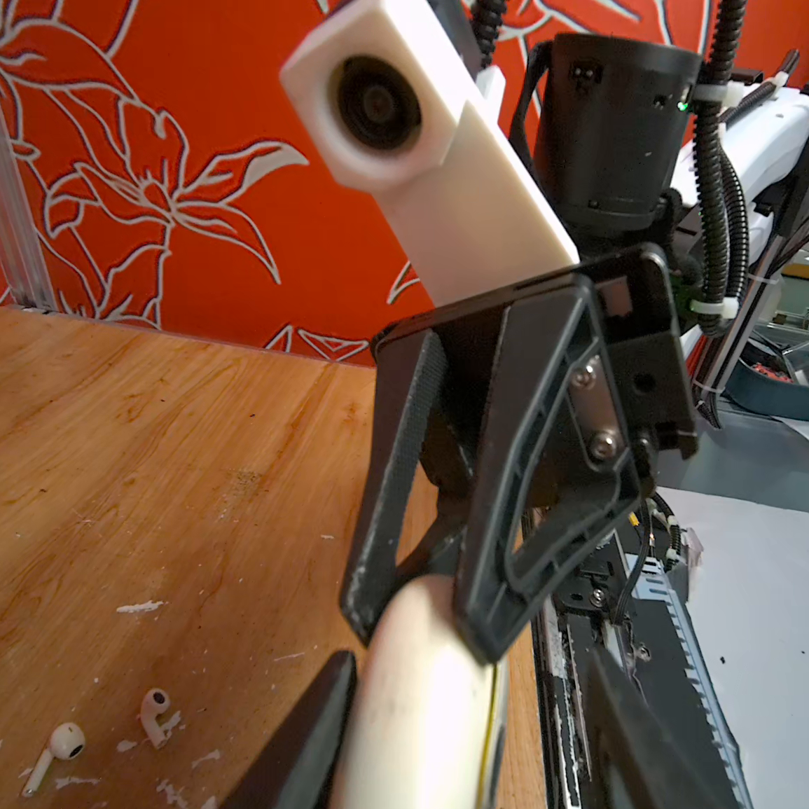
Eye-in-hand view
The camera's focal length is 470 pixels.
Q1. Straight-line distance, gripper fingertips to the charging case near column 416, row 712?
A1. ~18 millimetres

